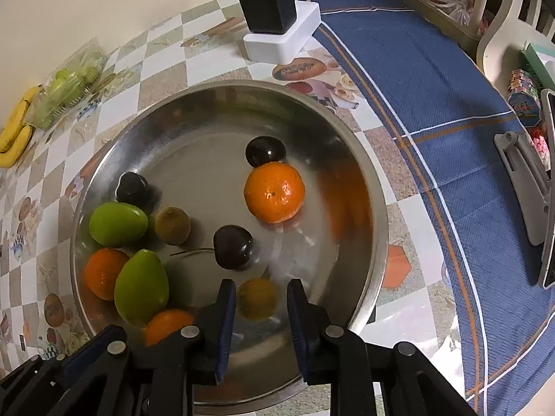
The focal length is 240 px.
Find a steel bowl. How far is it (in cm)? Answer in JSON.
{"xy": [186, 143], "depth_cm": 19.4}
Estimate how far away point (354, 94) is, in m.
0.18
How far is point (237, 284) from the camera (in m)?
0.16
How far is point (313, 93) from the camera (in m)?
0.18
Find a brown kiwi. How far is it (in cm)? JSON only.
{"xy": [171, 226], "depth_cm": 15.4}
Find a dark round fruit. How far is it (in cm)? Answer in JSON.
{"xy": [263, 149], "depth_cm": 15.2}
